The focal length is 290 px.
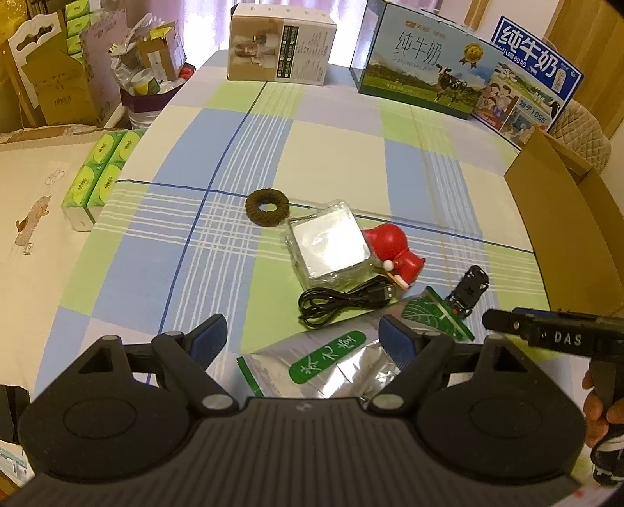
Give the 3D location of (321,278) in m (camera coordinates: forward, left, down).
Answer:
(0.251, -0.015, 0.026)

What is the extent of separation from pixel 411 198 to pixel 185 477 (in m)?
0.38

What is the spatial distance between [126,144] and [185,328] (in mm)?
584

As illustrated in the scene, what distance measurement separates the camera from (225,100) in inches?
16.59

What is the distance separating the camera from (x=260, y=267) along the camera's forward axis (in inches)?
10.94

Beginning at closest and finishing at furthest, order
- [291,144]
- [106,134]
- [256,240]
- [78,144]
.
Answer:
[256,240]
[291,144]
[106,134]
[78,144]

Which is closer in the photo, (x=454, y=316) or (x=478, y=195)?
(x=454, y=316)

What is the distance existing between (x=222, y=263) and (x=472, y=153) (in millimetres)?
489

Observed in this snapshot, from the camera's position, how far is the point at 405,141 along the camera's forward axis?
440 millimetres

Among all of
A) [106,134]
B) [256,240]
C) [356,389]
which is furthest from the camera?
[106,134]

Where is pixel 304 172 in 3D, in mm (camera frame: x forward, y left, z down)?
(357, 0, -95)

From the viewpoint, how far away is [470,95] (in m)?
0.49

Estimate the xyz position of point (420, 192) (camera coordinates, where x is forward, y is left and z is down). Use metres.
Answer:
(0.377, -0.161, -0.079)

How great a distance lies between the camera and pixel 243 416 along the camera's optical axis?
2.16 inches

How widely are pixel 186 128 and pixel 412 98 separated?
43.7 centimetres

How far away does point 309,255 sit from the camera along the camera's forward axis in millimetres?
261

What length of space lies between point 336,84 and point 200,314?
19.29 inches

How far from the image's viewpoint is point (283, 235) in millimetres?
302

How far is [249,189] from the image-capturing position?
329 mm

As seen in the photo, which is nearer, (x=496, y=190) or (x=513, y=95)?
(x=496, y=190)

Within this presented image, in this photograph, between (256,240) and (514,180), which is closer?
(256,240)

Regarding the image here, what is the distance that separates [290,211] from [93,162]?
56.6 cm

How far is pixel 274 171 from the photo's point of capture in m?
0.35
